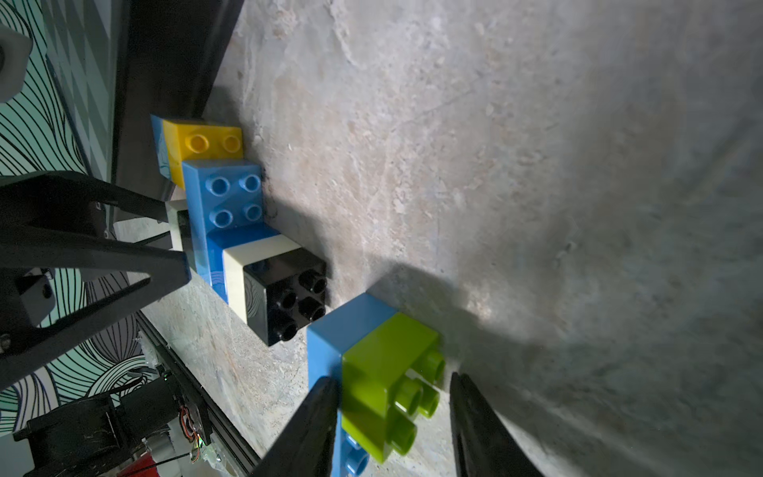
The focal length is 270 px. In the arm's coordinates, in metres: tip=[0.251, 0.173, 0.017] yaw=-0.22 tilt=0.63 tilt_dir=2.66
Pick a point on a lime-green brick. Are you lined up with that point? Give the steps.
Lime-green brick: pixel (383, 372)
Where the gripper would land if lowered straight down: (390, 388)
Error right in the picture ≈ 0.003 m
Error up in the picture ≈ 0.014 m
Picture right, in the arm's axes = (cos(yaw), sin(yaw)) = (cos(-0.22), sin(-0.22)) = (0.976, -0.218)
Picture up, in the arm's axes = (-sin(yaw), cos(yaw)) = (0.218, 0.976)
Move = error right · picture right + error up · picture up = 0.003 · (0.976, -0.218) + 0.014 · (0.218, 0.976) = (0.006, 0.013) m
Goal = tip + move = (0.251, 0.173) + (0.006, 0.013) = (0.257, 0.186) m
Distance to move = √(0.006² + 0.013²) = 0.014 m
Lined up (within 0.02 m)? 0.014 < 0.02, so yes
